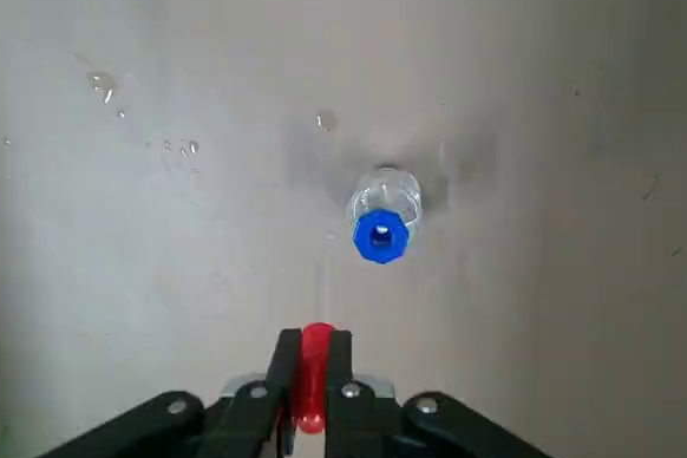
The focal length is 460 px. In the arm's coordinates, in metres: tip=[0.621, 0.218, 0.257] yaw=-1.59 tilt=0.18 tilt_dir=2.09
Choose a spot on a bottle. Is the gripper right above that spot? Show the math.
Bottle: pixel (379, 218)
Where the gripper would land: (365, 230)
Offset right in the picture ≈ 0.009 m
Offset up in the picture ≈ 0.007 m
Picture right, in the arm's axes = (cos(yaw), sin(yaw)) = (cos(-1.59), sin(-1.59)) = (-0.019, -1.000)
Picture up, in the arm's axes = (-sin(yaw), cos(yaw)) = (1.000, -0.019)
Move = offset right · picture right + offset up · picture up = 0.009 · (-0.019, -1.000) + 0.007 · (1.000, -0.019) = (0.007, -0.009) m
New position = tip + move = (0.621, 0.218) + (0.007, -0.009) = (0.628, 0.209) m
Distance to move = √(0.007² + (-0.009)²) = 0.011 m
Lined up (within 0.02 m)? 0.011 < 0.02, so yes
